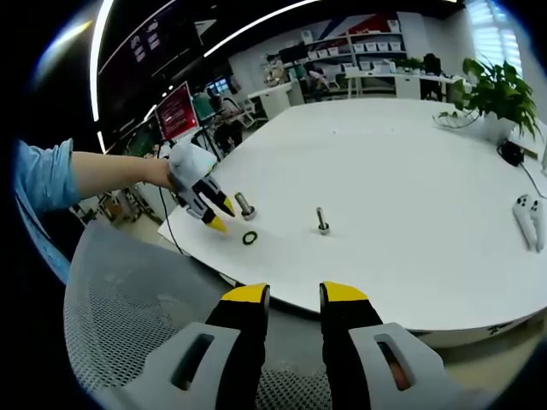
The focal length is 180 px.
[INFO] 3D distance between the spot at (362, 120) and the spot at (277, 51): 617.7cm
[INFO] closer one (the spot at (359, 74), the spot at (308, 179)): the spot at (308, 179)
[INFO] the spot at (285, 314) distance to camera: 24.0cm
[INFO] the spot at (411, 176) distance to camera: 35.6cm
